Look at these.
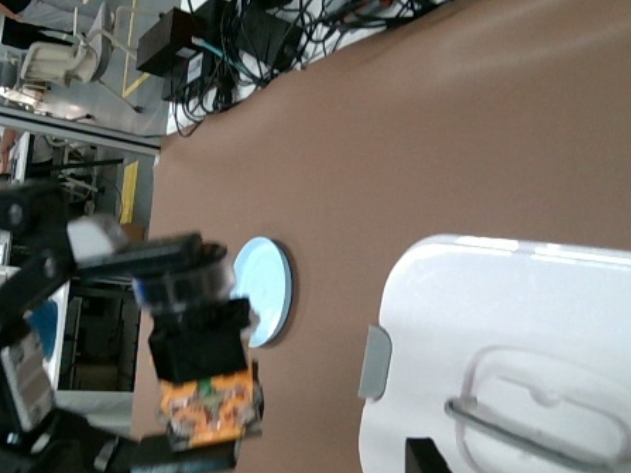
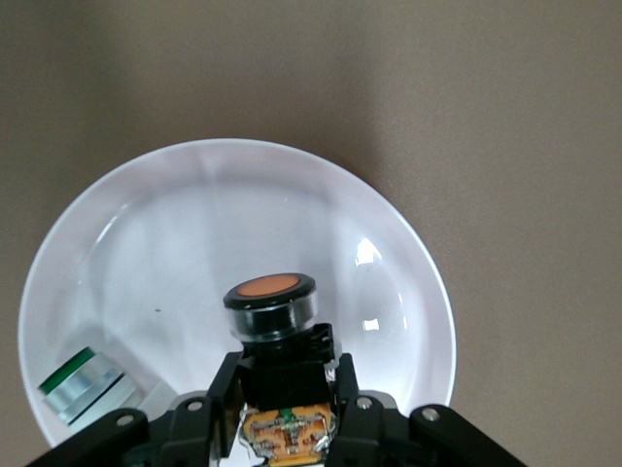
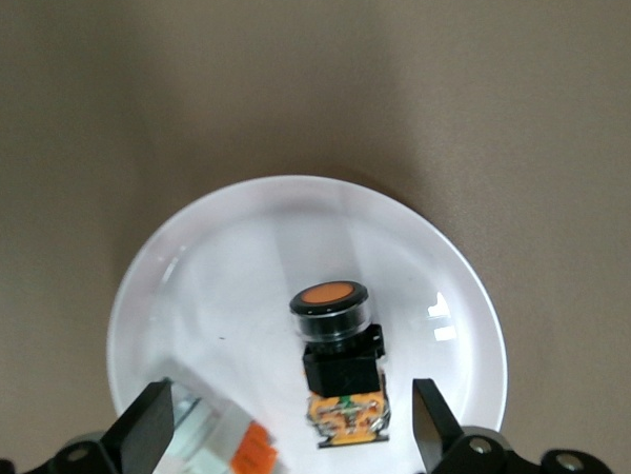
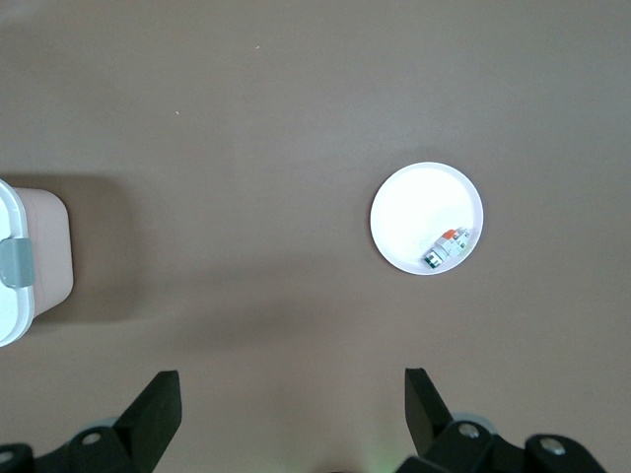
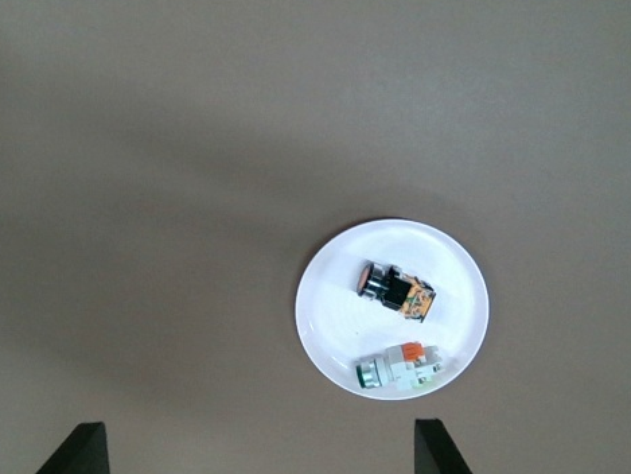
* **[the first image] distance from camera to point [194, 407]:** 16.3 cm.
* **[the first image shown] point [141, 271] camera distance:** 16.0 cm.
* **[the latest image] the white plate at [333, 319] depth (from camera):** 52.1 cm.
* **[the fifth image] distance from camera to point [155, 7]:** 47.0 cm.
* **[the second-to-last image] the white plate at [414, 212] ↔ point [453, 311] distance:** 18.7 cm.
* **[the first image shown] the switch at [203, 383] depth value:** 16.1 cm.
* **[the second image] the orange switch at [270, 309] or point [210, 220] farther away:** Point [210, 220].
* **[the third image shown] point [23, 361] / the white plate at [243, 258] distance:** 14.4 cm.
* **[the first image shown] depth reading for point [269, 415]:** 87.0 cm.
